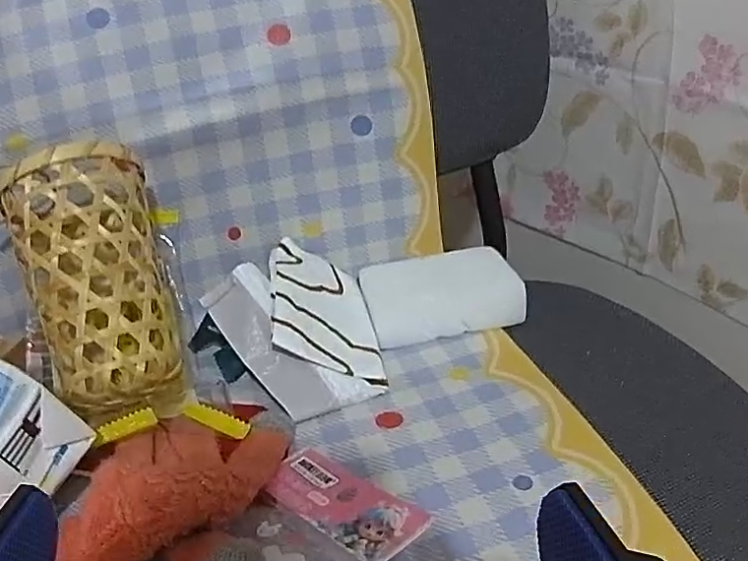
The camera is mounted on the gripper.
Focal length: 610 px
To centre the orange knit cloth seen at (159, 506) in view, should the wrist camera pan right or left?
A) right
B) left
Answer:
B)
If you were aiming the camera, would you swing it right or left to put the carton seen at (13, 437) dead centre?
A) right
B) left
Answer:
B)
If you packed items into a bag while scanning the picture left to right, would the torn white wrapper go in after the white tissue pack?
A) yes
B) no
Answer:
B)
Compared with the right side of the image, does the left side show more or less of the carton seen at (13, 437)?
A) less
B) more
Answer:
B)
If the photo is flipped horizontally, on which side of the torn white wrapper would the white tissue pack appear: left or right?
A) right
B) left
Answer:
B)
